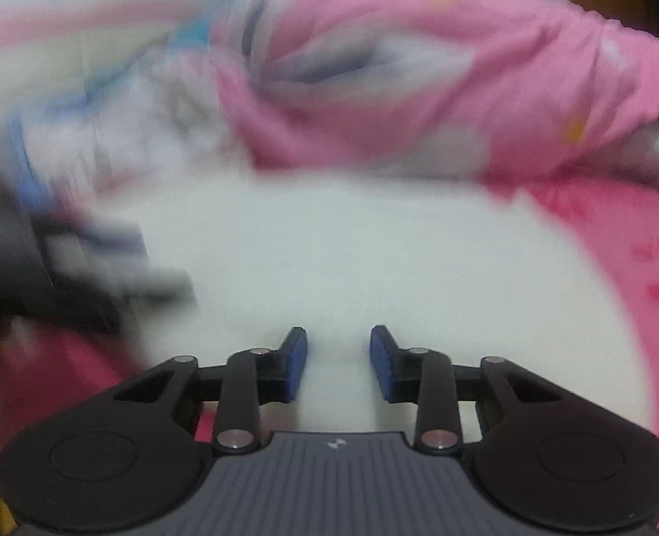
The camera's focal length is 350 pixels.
(1) Is the point at 237,161 at less than 100 cm from the camera?
(A) Yes
(B) No
Solution: (A)
(2) Is the point at 282,114 at less than 63 cm from the camera?
(A) No
(B) Yes
Solution: (B)
(3) Is the point at 633,254 at less than 10 cm from the camera?
(A) No
(B) Yes
Solution: (A)
